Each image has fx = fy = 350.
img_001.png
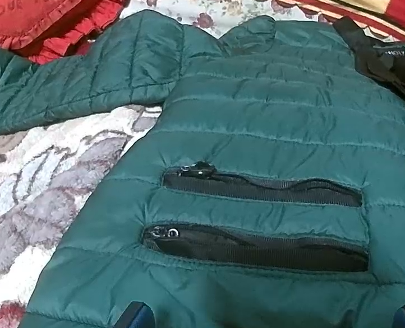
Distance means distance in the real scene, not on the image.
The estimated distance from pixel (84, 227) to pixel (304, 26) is 39.3 cm.
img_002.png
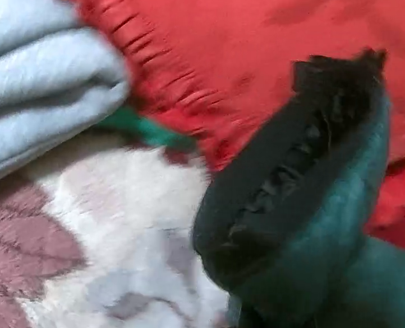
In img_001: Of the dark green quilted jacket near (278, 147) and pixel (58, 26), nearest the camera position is the dark green quilted jacket near (278, 147).
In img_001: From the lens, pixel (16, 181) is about 27.5 cm away.
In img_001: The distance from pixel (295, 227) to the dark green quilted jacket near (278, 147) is 6.7 cm.
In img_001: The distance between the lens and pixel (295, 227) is 16.4 cm.
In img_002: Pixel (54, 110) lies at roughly 18.1 cm from the camera.
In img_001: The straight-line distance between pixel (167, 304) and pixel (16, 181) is 20.6 cm.
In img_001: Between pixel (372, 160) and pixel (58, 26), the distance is 48.4 cm.
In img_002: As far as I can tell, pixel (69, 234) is 18.4 cm from the camera.
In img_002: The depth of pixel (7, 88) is 16.4 cm.
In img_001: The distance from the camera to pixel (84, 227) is 18.3 cm.
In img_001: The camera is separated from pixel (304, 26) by 43.7 cm.
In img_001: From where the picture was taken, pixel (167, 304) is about 14.1 cm away.
